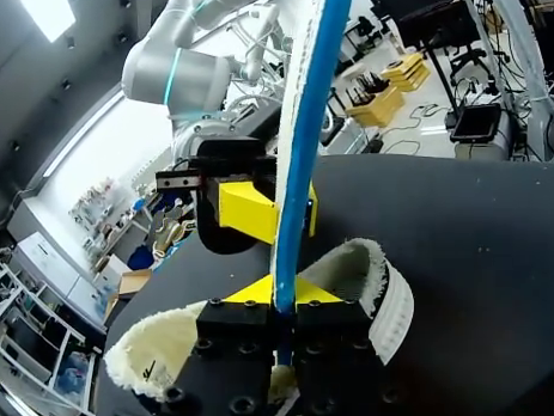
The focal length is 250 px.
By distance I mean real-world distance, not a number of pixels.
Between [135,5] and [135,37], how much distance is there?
99.9 centimetres

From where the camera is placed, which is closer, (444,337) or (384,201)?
(444,337)

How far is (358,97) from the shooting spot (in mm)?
2101

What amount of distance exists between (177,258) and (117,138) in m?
4.481

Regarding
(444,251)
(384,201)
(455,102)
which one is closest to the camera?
(444,251)

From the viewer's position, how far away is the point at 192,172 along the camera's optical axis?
0.632 ft

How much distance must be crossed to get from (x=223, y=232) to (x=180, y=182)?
6.7 centimetres

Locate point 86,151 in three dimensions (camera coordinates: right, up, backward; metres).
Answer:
(-3.536, 0.957, -3.627)

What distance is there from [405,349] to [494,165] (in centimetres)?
17.6

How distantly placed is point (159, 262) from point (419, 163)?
4.331 ft

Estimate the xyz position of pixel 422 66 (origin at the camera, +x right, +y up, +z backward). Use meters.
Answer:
(1.607, 1.528, -2.117)

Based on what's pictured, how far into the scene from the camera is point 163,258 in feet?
4.014

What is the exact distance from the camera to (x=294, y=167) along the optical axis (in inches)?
2.89

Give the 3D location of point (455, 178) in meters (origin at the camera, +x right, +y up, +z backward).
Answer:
(0.167, 0.024, -0.194)

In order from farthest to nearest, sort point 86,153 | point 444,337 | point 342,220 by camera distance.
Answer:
point 86,153 > point 342,220 > point 444,337

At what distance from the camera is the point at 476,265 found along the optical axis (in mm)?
131

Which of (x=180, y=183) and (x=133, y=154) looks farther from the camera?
(x=133, y=154)

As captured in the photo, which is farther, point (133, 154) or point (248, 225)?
point (133, 154)

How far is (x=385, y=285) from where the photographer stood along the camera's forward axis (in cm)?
12.5

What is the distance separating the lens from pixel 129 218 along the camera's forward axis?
4006 mm

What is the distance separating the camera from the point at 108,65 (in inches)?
125.95

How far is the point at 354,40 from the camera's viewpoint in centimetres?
499.7

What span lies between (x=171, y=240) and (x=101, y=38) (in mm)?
3799
